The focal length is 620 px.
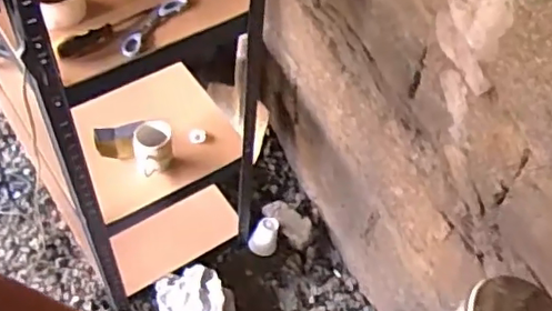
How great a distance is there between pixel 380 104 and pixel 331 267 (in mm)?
636

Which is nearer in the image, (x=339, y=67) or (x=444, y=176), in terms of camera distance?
(x=444, y=176)

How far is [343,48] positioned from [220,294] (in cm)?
65.1

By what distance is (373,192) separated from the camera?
142.2cm

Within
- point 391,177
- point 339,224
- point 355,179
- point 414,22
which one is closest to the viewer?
point 414,22

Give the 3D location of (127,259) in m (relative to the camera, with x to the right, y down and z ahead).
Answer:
(-0.364, 0.254, 1.501)

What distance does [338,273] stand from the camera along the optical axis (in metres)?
1.752

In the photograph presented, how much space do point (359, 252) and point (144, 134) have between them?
67.8 cm

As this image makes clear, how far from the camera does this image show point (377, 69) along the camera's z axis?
1.321 m

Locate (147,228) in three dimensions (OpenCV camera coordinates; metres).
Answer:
(-0.322, 0.182, 1.535)

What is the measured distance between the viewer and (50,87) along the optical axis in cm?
90.4

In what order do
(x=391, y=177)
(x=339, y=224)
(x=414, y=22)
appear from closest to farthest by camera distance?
(x=414, y=22) → (x=391, y=177) → (x=339, y=224)

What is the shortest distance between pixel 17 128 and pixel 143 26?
43.57 inches

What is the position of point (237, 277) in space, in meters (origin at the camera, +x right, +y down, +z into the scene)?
(-0.108, 0.338, 1.710)

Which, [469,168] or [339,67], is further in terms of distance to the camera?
[339,67]

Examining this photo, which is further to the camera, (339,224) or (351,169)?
(339,224)

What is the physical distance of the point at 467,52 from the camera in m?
0.983

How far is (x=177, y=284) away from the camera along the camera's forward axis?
154.4 centimetres

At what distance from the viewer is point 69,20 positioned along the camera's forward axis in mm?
1008

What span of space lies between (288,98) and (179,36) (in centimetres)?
76.0

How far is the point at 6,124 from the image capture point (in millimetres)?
1940

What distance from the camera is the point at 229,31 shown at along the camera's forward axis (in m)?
1.059

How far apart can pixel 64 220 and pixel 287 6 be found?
875mm
